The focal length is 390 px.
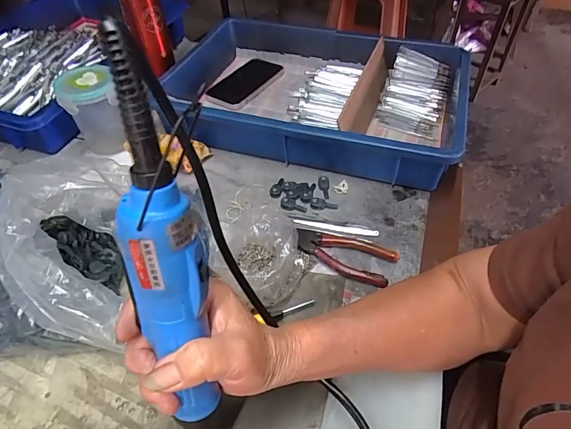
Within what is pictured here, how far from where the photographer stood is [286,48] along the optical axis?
68.1cm

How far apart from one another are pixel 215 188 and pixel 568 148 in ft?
4.47

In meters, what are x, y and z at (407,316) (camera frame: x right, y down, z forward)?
(0.095, 0.079, 0.297)

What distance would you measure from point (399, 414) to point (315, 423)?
7.0 centimetres

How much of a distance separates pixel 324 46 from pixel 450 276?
47.6 centimetres

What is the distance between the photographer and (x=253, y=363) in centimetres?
23.3

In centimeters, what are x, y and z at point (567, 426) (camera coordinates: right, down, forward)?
(15.8, 11.8, 21.2)

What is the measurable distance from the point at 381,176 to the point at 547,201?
1.00 m

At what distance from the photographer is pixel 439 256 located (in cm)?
41.9

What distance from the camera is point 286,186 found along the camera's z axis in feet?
1.66

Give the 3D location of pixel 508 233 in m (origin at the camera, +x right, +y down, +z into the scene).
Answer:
(0.690, 0.058, 1.164)

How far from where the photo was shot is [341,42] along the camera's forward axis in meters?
0.63

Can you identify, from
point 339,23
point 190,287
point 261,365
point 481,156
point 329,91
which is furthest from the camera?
point 339,23

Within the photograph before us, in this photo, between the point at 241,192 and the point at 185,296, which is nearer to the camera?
the point at 185,296

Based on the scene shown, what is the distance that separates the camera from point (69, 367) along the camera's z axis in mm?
369

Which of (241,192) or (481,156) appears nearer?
(241,192)

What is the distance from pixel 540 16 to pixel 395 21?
0.79 meters

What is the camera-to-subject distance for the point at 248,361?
0.752ft

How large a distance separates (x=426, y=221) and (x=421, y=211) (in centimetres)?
1.8

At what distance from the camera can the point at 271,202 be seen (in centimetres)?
49.8

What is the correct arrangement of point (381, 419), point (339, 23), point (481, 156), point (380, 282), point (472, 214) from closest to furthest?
point (381, 419) < point (380, 282) < point (472, 214) < point (481, 156) < point (339, 23)

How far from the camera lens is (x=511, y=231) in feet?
3.84
